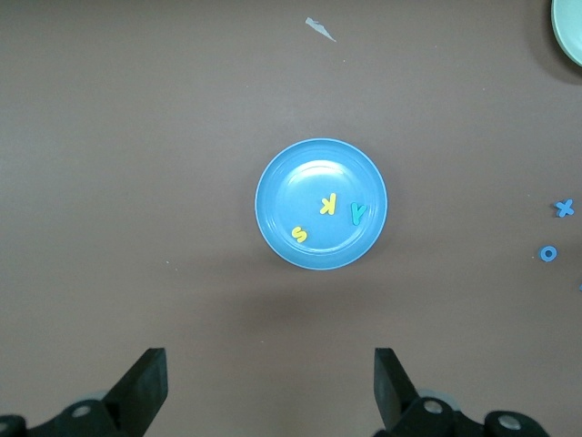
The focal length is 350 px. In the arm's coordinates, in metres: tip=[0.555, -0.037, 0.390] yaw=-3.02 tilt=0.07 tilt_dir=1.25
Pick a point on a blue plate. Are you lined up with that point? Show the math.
Blue plate: at (322, 199)
Where the gripper would land: (295, 223)
Gap right in the image ≈ 0.042 m
Gap up in the image ≈ 0.036 m
Image right, in the arm's axes = (cos(yaw), sin(yaw)) = (cos(-3.02), sin(-3.02)) = (-0.993, -0.121)
Image up, in the arm's axes = (-sin(yaw), cos(yaw)) = (0.121, -0.993)
Move = gap right × image right + gap up × image up = 0.042 × (-0.993, -0.121) + 0.036 × (0.121, -0.993) = (-0.037, -0.041) m
Target = tip + move = (0.555, -0.037) + (-0.037, -0.041) = (0.518, -0.078) m
Distance to move = √((-0.037)² + (-0.041)²) = 0.055 m
Lined up (within 0.02 m)? 0.055 ≥ 0.02, so no
